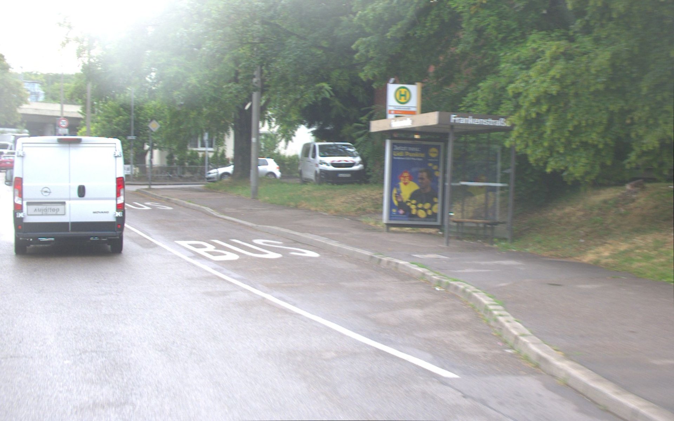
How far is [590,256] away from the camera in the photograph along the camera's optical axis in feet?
66.5

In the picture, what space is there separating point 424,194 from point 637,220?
6.48m

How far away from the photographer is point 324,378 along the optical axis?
9619 millimetres

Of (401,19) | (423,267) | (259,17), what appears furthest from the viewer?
(259,17)

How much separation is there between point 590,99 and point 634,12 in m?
1.57

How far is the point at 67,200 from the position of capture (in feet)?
70.5

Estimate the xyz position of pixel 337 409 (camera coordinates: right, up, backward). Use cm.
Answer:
(2, -139, -829)

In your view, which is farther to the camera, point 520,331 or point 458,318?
point 458,318

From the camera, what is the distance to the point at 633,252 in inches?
759

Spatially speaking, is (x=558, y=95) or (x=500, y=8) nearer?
(x=558, y=95)

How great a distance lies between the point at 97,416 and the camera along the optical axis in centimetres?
811

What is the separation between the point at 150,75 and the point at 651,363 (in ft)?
162

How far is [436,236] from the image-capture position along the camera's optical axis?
2583 cm

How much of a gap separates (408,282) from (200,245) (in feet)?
26.2

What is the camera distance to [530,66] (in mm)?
25131

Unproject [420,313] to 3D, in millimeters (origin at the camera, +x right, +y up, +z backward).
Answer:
(991, -1237, -13938)

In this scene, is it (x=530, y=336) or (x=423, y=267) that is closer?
(x=530, y=336)

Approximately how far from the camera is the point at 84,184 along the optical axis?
21.5 meters

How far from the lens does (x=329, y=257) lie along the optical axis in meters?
21.7

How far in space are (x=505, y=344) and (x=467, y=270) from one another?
6.50 meters

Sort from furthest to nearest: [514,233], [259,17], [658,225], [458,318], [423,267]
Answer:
[259,17] → [514,233] → [658,225] → [423,267] → [458,318]

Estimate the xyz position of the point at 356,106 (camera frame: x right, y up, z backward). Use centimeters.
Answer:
(97, 444, -5392)

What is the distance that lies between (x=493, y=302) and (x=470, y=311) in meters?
0.36
